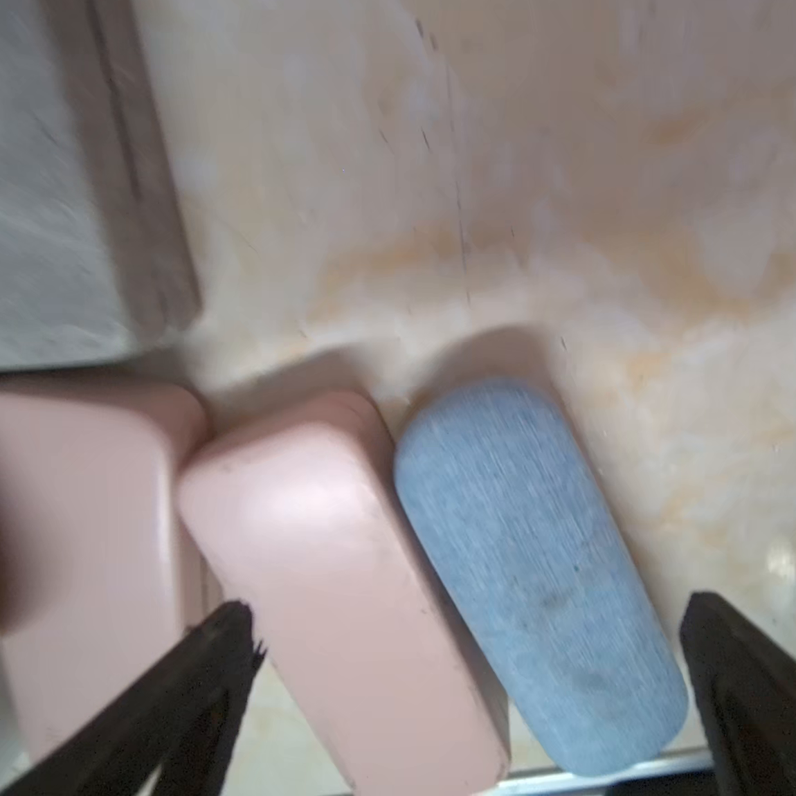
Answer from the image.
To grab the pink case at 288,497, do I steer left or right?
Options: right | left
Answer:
left
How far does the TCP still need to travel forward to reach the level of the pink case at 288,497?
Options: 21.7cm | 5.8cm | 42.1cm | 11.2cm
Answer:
5.8cm
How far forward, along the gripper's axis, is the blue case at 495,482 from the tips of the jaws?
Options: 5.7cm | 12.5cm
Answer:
5.7cm
